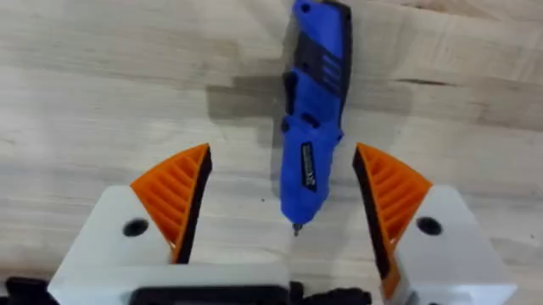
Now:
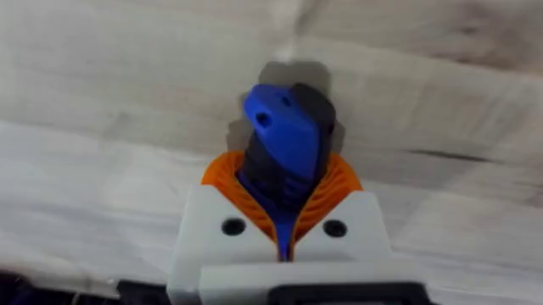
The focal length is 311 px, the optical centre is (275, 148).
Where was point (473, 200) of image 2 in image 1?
[442, 122]
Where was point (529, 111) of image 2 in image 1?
[462, 41]
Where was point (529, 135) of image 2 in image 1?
[466, 60]
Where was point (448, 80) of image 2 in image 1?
[411, 20]
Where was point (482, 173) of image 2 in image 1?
[444, 95]
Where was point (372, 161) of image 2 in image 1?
[371, 91]
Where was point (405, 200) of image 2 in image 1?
[397, 127]
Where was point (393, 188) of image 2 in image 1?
[387, 116]
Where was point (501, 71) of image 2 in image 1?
[440, 13]
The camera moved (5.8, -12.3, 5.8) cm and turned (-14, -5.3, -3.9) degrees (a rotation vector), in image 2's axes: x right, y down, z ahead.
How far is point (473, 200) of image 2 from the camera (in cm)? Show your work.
Same point in image 1: (442, 122)
Lens distortion: small
Corrected for the turn = (442, 122) rotated by (14, 5.3, 3.9) degrees = (495, 52)
Disparity in y = 52 - 200 = -148 px
Pixels from centre = 52 - 148 = -96 px
Depth = (focal length * move down - pixels from centre * move ahead) / disparity = (311 * (-12.3) - (-96) * 5.8) / (-148) = (-3825.3 - (-556.8)) / (-148) = -3268.5 / (-148) = 22.1 cm
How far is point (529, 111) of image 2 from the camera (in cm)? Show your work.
Same point in image 1: (462, 41)
Lens distortion: small
Corrected for the turn = (462, 41) rotated by (14, 5.3, 3.9) degrees = (543, -48)
Disparity in y = -48 - 111 = -159 px
Pixels from centre = -48 - 148 = -196 px
Depth = (focal length * move down - pixels from centre * move ahead) / disparity = (311 * (-12.3) - (-196) * 5.8) / (-159) = (-3825.3 - (-1136.8)) / (-159) = -2688.5 / (-159) = 16.9 cm
